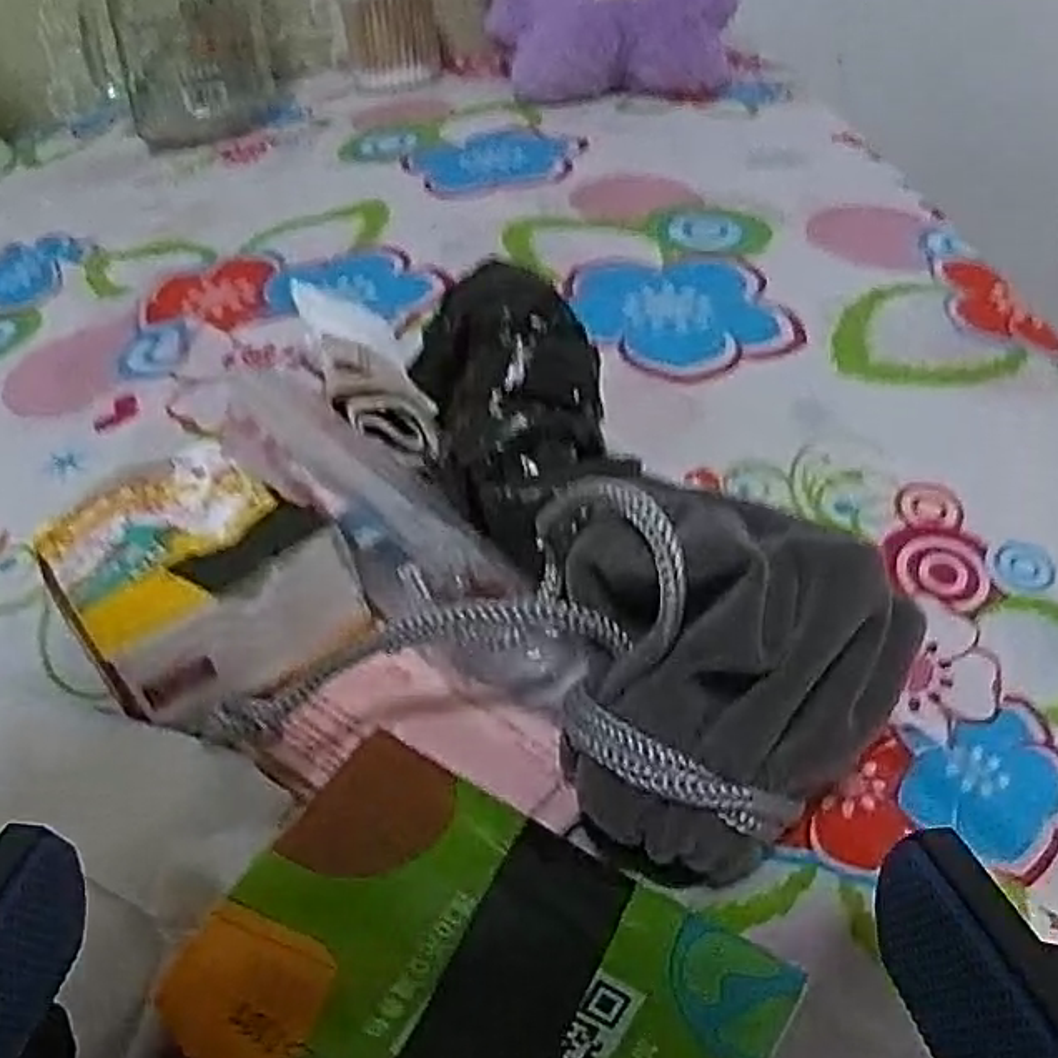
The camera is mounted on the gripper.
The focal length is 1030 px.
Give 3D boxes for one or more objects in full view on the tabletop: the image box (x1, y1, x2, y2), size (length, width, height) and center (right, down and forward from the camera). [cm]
- gray drawstring pouch: [216, 472, 925, 883], [10.6, 3.6, 6.2], [0.5, 2.5, 16.0] cm

